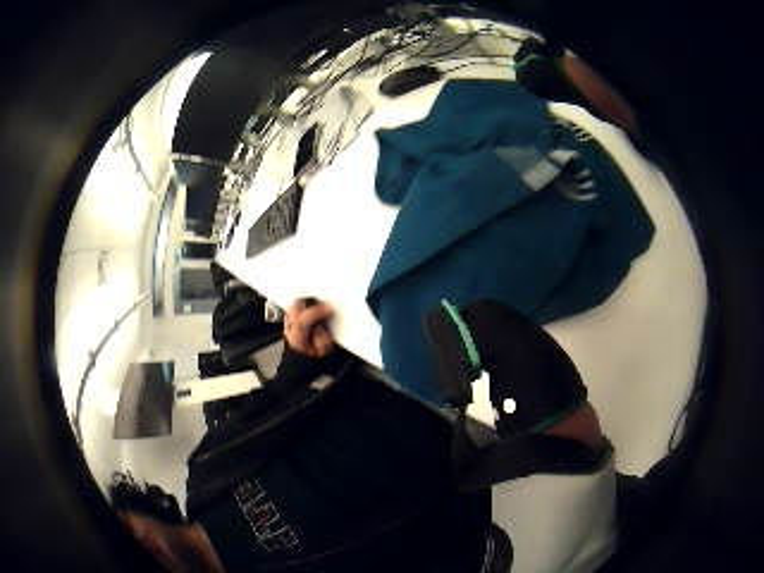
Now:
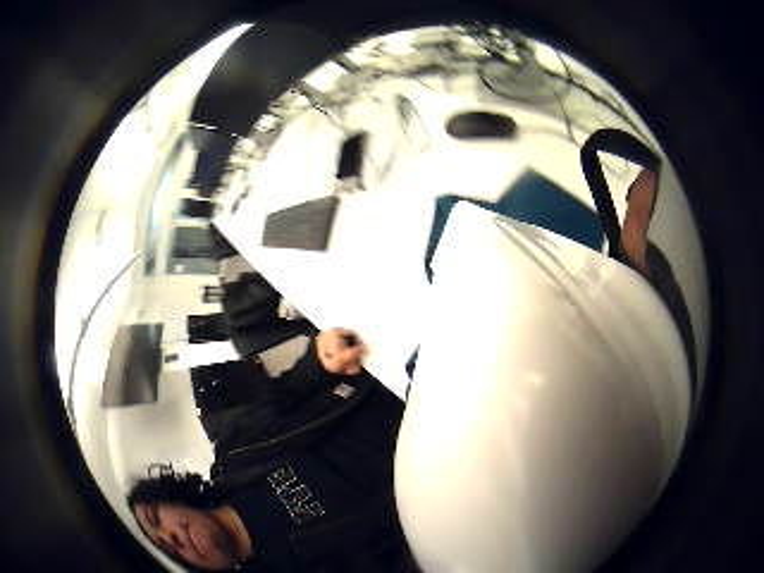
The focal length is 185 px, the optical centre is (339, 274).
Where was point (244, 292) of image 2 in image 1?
[231, 303]
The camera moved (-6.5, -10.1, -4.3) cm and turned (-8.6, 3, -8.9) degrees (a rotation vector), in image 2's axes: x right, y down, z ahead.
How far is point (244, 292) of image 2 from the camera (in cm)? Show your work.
In image 1: (231, 303)
Lens distortion: too large to triangulate
Depth ≈ 54.8 cm
